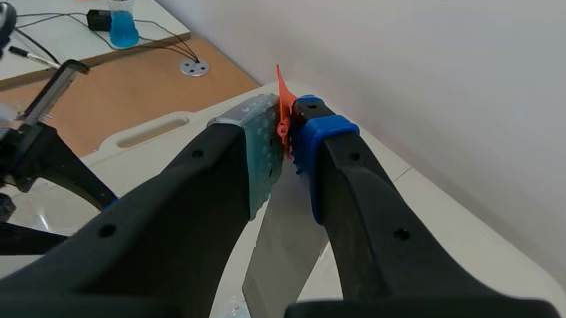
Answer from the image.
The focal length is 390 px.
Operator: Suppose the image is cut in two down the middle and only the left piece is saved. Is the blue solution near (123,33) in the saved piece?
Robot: yes
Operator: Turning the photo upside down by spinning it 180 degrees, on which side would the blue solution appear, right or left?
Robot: right
